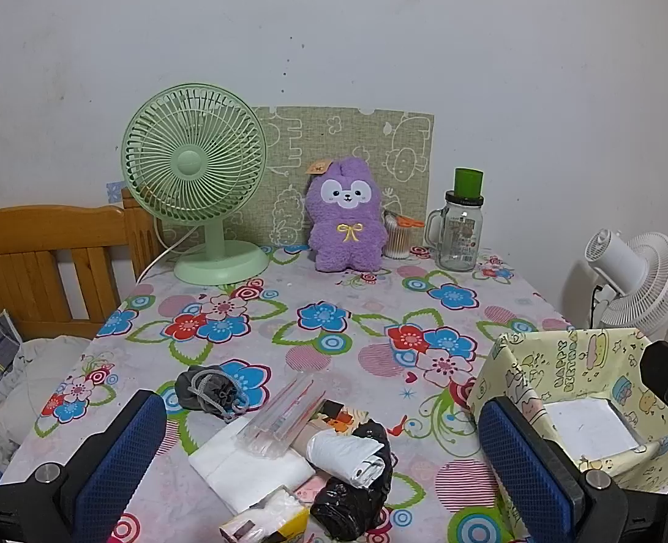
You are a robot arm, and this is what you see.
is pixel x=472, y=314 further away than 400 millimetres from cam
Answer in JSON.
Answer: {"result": true}
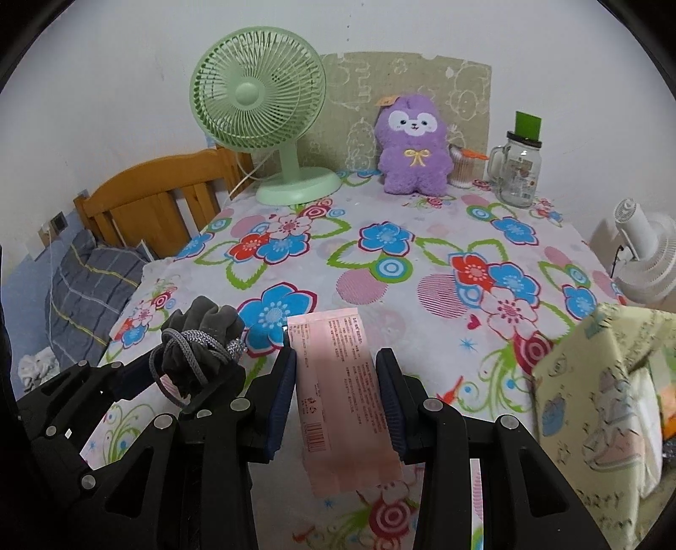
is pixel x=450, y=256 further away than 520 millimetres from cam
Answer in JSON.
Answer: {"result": false}
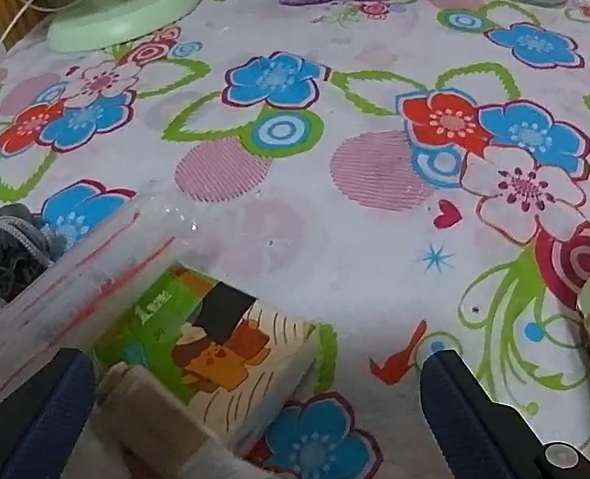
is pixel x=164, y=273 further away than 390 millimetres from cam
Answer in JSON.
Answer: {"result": false}
